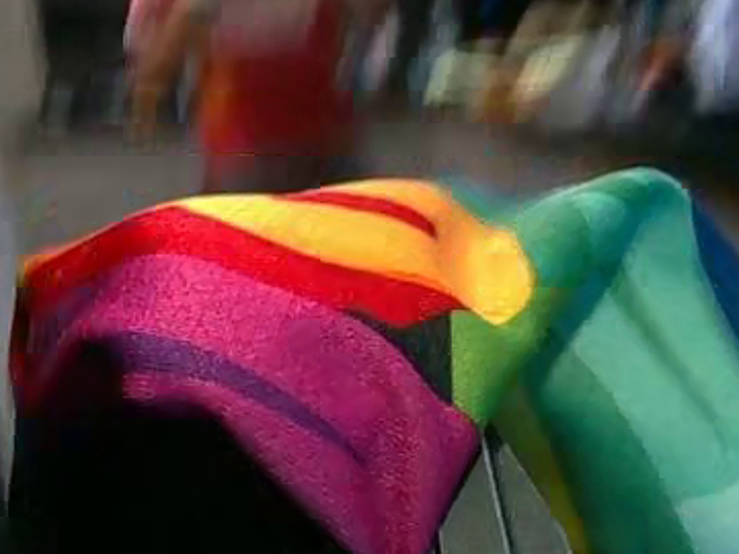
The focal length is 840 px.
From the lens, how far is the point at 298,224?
8.9 cm

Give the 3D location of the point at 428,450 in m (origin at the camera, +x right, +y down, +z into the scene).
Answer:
(0.005, 0.015, 0.075)

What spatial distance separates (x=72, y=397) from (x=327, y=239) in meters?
0.03

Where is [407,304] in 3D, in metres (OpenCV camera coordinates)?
(0.004, 0.003, 0.084)

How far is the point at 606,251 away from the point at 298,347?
0.05 m

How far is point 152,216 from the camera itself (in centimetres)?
8.7

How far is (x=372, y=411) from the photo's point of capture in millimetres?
74

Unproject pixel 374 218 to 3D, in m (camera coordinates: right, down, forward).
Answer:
(0.000, -0.007, 0.096)

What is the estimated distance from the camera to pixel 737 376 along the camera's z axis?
0.11 m

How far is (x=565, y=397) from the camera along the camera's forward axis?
107mm

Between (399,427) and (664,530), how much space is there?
0.04 m

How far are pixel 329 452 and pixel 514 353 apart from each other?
0.03m

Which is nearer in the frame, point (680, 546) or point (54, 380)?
point (54, 380)

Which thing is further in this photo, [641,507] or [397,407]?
[641,507]

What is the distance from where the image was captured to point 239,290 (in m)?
0.07

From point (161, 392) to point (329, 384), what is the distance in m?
0.01

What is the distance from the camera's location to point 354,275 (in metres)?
0.08

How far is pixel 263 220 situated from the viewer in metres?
0.09

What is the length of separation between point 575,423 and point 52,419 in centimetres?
6.2

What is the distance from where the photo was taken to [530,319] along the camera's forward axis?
9.4cm

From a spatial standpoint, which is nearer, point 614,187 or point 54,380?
point 54,380
